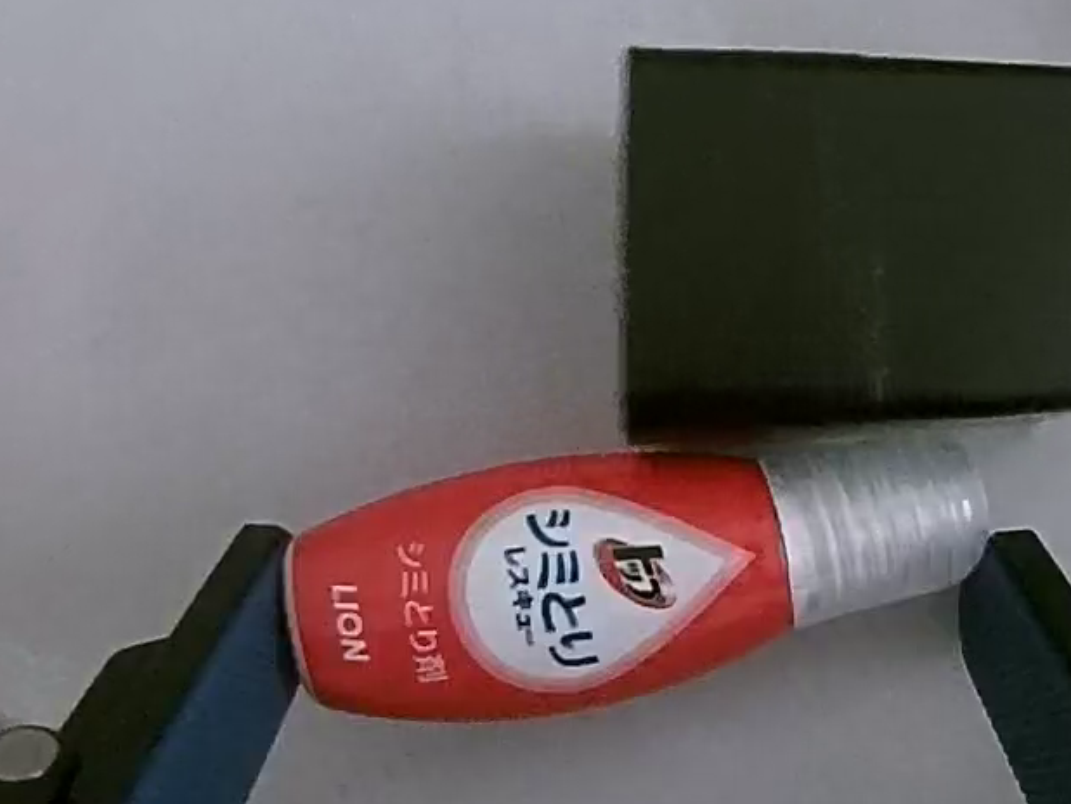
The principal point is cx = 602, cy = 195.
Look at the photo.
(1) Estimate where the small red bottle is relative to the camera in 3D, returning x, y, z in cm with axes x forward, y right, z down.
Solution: (10.2, -0.7, 3.3)
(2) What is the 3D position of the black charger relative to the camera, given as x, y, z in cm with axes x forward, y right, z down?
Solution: (10.6, 2.3, -0.1)
